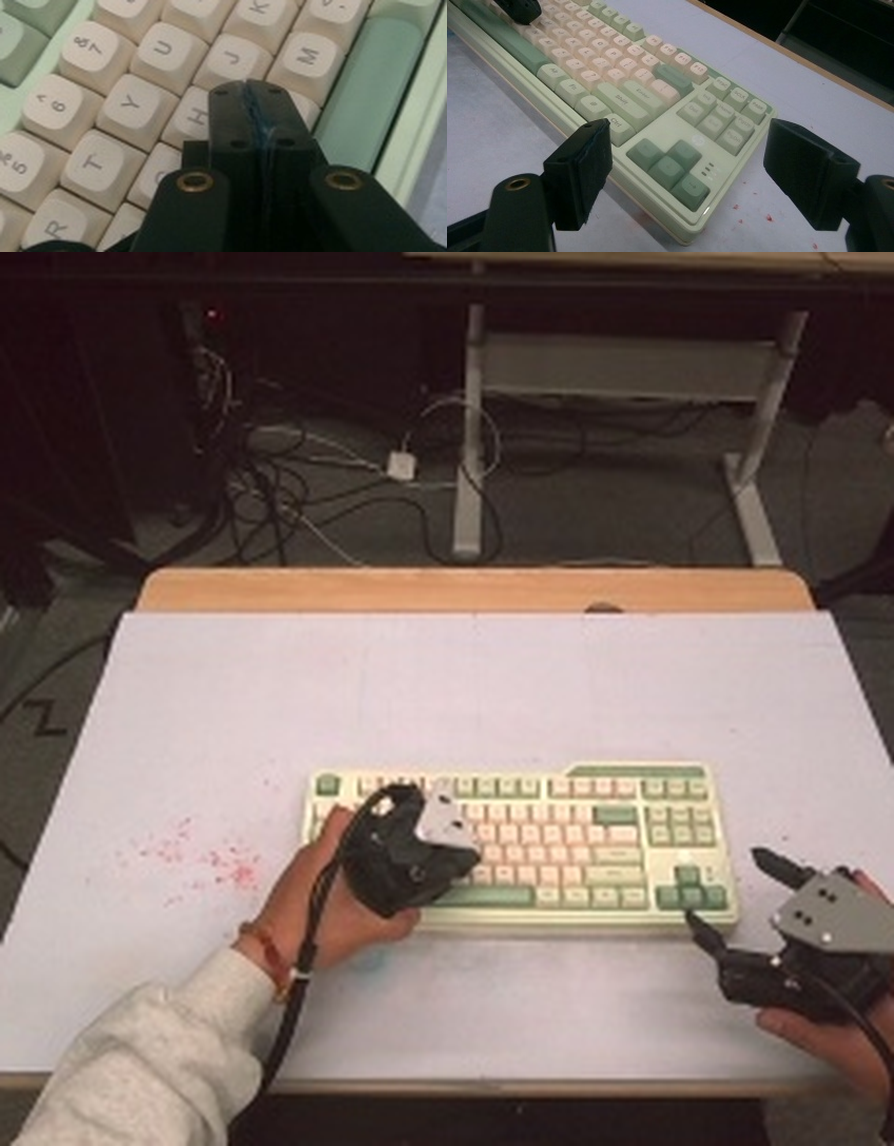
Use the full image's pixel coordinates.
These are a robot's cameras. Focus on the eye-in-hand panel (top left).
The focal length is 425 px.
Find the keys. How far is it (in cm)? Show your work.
Position in the image: (102, 57)
Edge pixels: (66, 42), (124, 71)
Apparent size = √((124 - 66)² + (71 - 42)²) = 65 px
Actual size ≈ 1.8 cm
Distance from the camera = focal length × actual size / apparent size = 425 × 1.8 / 65 = 11.8 cm
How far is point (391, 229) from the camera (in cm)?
6.5
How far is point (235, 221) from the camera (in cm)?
8.5
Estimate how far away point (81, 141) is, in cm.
11.3
